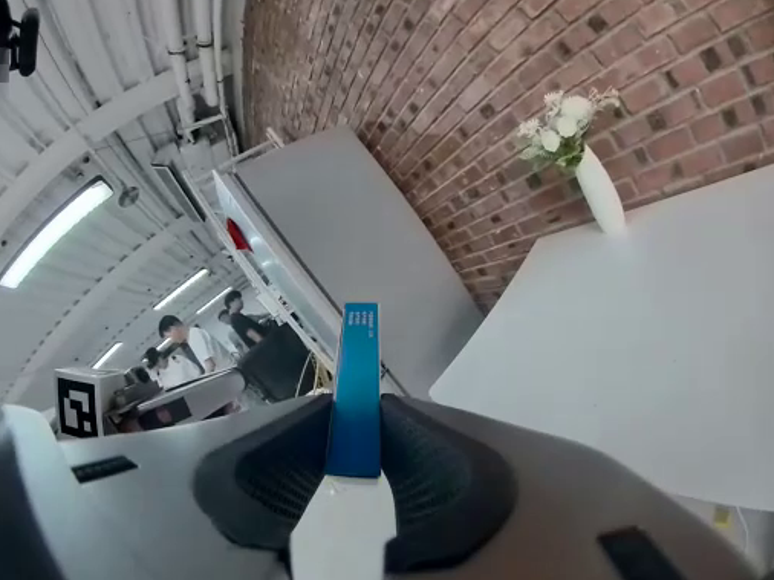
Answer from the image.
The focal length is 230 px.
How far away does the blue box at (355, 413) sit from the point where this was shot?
About 99 mm.
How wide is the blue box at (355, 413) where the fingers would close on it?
About 20 mm.
